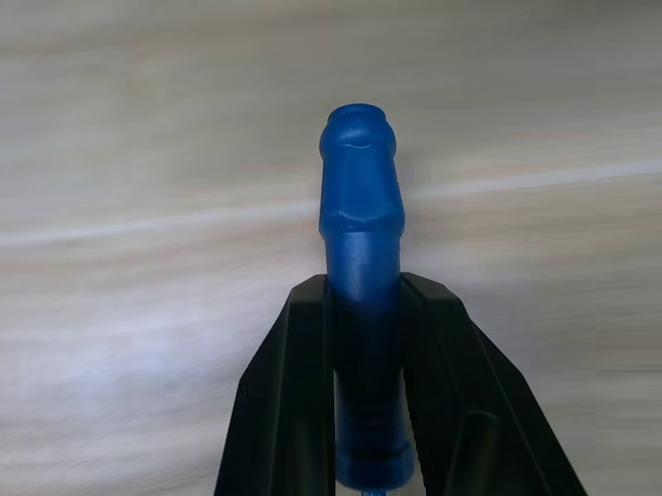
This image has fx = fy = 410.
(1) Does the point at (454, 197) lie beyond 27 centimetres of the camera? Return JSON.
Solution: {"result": false}
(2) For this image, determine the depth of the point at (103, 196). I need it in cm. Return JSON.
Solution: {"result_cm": 13.1}
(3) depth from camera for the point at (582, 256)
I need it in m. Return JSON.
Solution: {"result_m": 0.116}
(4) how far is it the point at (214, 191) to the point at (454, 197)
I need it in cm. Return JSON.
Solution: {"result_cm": 7.4}
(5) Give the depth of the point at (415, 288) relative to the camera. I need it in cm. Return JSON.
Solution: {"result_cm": 8.4}
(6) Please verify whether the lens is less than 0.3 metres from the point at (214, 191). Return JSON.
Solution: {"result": true}
